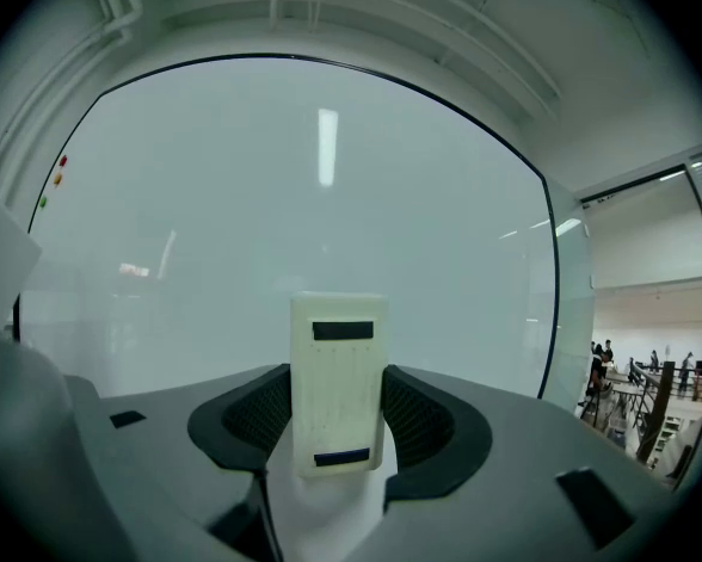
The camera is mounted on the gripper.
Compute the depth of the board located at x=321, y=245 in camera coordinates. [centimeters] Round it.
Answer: 15
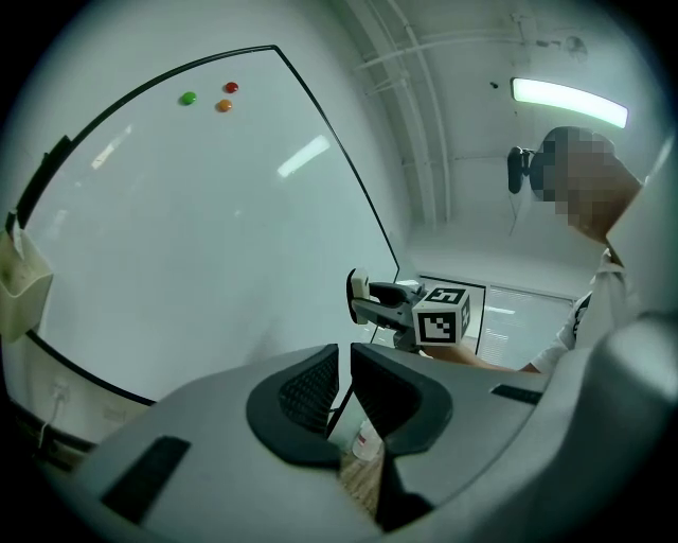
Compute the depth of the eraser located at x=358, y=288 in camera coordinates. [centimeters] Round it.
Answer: 29
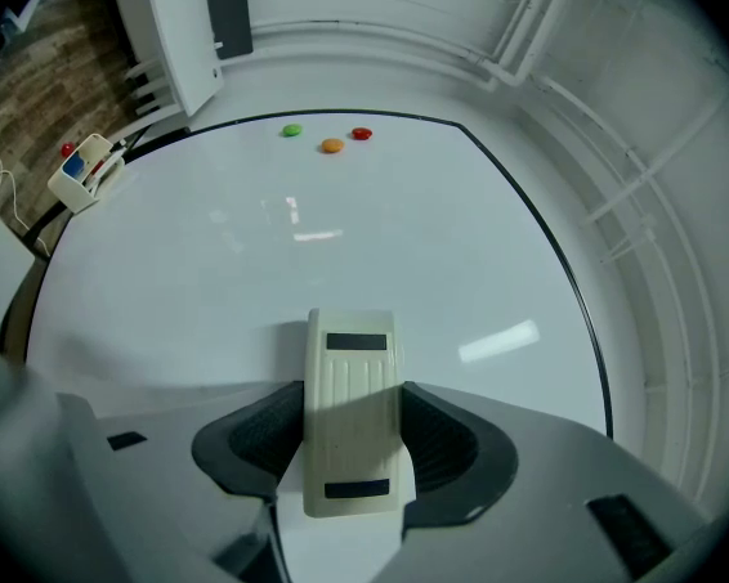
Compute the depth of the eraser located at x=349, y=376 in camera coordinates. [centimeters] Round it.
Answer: 9
